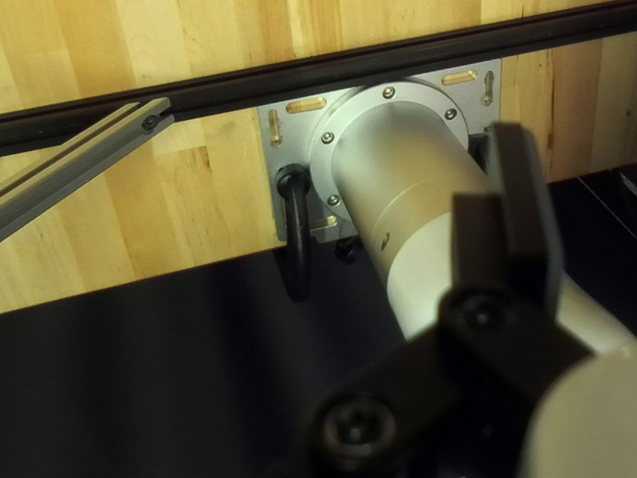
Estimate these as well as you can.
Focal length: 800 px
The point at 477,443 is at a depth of 4.2 inches.
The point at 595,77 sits 24.6 inches from the camera.
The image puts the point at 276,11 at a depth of 21.0 inches.
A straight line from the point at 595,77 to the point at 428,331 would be 22.7 inches long.
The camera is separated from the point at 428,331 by 4.2 inches.
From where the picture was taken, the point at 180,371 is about 33.2 inches away.
